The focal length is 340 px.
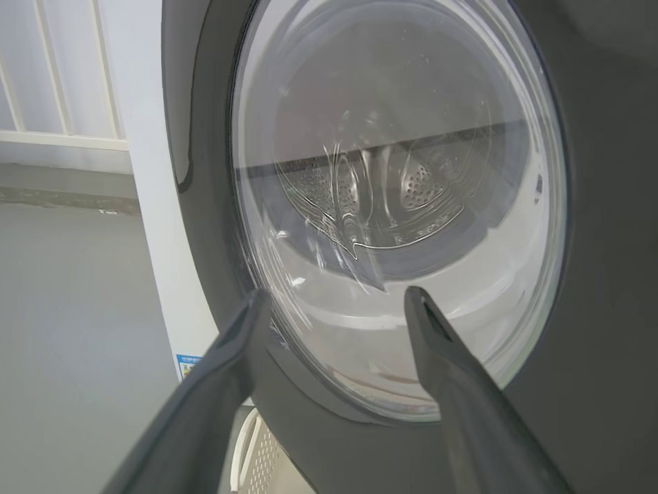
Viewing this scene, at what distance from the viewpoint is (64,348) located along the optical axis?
0.678 m

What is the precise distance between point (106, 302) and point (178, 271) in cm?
50.1

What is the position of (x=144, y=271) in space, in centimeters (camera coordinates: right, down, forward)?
(-48.5, 6.5, 91.3)

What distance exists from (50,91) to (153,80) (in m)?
1.008

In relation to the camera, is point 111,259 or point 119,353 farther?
point 111,259

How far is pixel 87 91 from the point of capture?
1010mm

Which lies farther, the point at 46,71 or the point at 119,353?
the point at 46,71

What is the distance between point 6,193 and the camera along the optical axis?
111.3 cm

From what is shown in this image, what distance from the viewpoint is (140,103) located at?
0.343 meters

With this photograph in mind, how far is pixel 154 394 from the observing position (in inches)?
23.90

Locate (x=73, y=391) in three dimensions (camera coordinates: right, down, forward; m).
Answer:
(-0.446, 0.253, 0.601)

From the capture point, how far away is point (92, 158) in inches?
45.96

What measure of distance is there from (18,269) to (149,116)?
82.9 cm

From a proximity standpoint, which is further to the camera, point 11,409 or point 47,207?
point 47,207

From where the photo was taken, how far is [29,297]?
79.0 cm

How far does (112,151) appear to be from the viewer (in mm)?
1144

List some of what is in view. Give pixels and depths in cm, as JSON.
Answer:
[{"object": "white railing", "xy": [11, 138], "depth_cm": 111.6}]

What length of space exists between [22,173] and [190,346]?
45.89 inches
